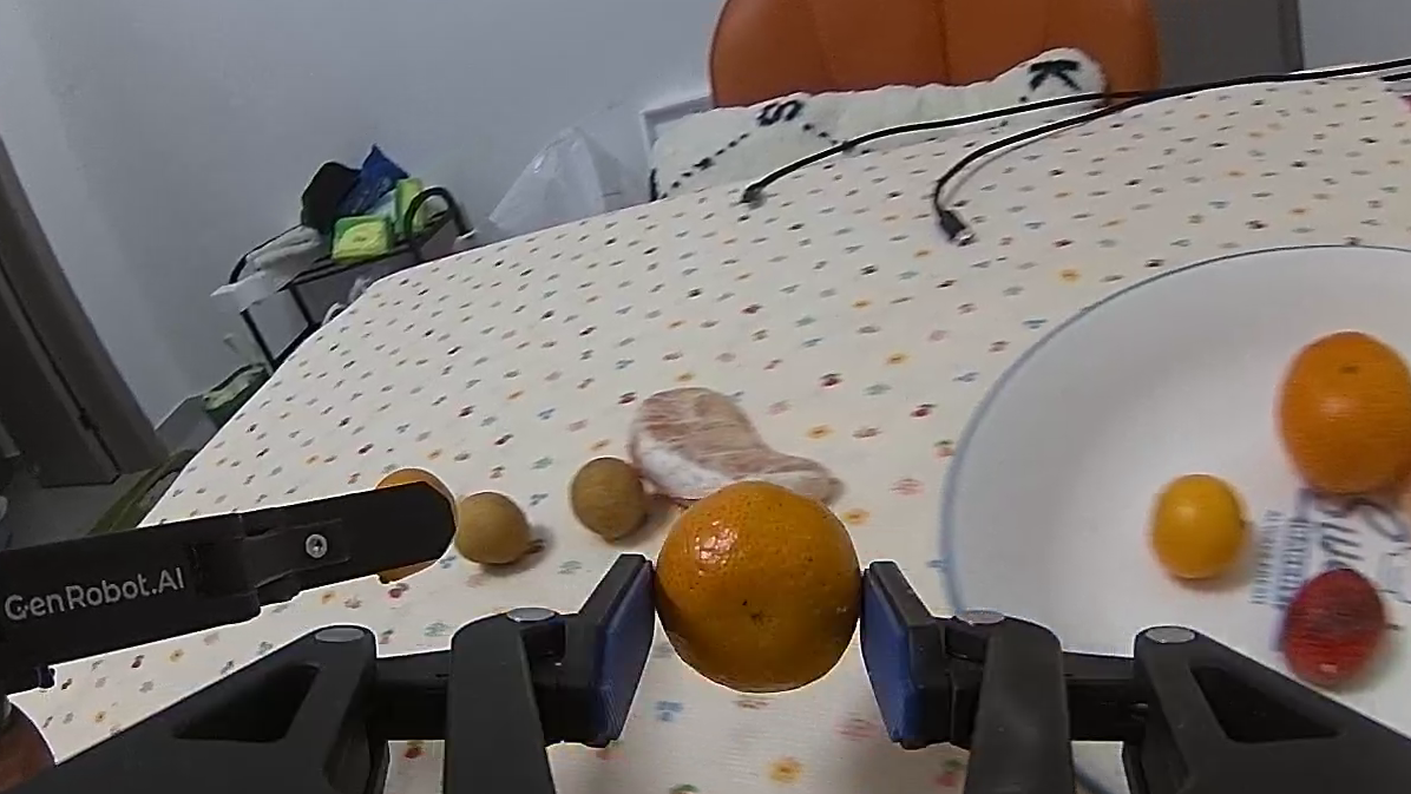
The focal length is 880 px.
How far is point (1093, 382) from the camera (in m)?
0.236
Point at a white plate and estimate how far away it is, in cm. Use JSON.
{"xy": [1153, 382], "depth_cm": 23.8}
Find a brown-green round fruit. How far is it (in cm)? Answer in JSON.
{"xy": [609, 494], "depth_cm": 27.7}
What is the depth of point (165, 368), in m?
2.401
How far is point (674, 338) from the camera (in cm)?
39.7
